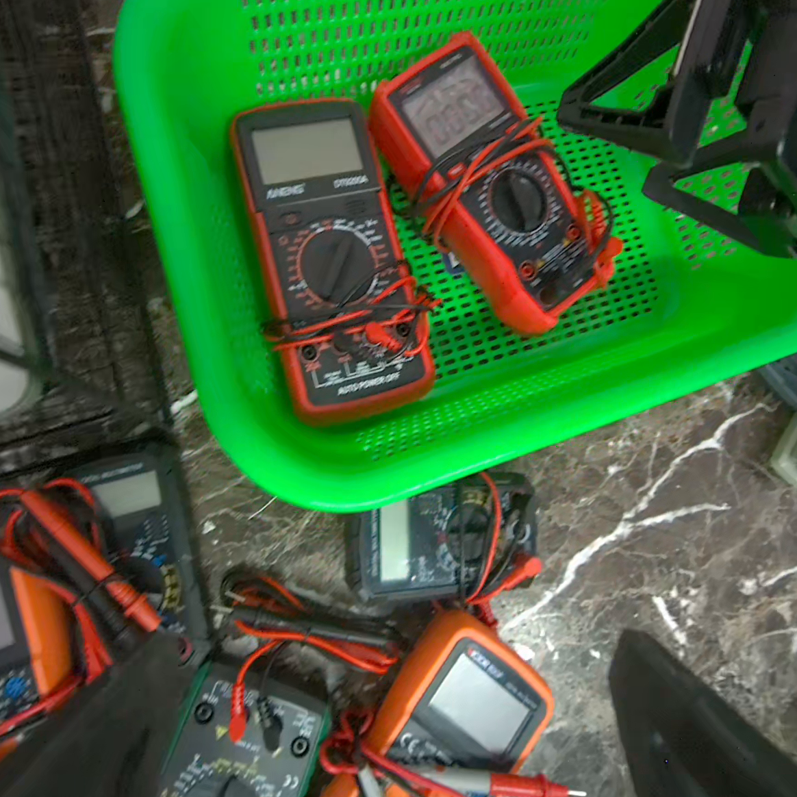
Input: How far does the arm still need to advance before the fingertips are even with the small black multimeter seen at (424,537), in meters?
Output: ~0.138 meters
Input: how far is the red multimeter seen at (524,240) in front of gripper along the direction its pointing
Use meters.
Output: ~0.226 meters
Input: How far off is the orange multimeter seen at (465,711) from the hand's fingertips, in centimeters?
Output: ~20.2 centimeters
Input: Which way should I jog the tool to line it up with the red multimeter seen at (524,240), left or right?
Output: right
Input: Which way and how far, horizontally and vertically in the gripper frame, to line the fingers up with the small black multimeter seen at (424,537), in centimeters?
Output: 1.8 centimeters right, 9.8 centimeters down
